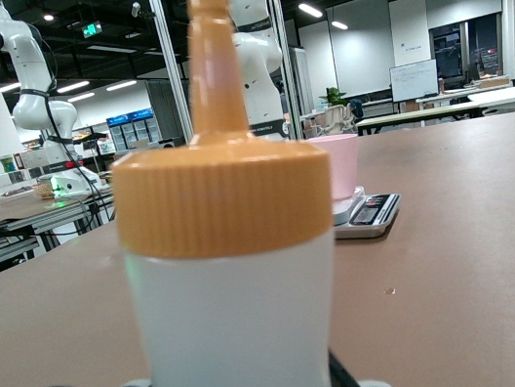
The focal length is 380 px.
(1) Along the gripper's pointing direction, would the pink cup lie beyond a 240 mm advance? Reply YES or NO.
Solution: YES
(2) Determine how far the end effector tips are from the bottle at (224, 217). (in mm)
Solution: roughly 110 mm
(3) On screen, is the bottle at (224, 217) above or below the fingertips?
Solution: above
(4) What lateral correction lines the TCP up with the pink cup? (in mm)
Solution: 82 mm to the right
